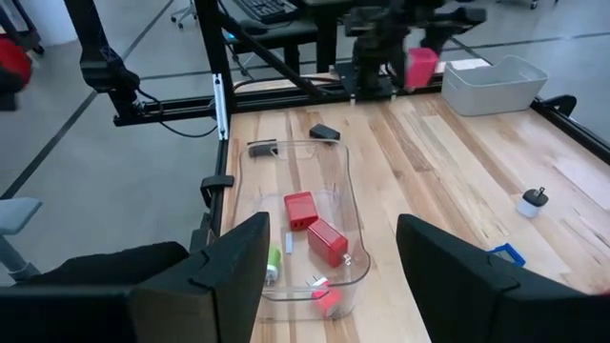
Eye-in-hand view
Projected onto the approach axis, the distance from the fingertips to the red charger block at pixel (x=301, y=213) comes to 34cm.
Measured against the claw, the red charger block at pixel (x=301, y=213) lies left.
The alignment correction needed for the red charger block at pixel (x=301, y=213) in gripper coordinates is 2cm to the left and 18cm down.
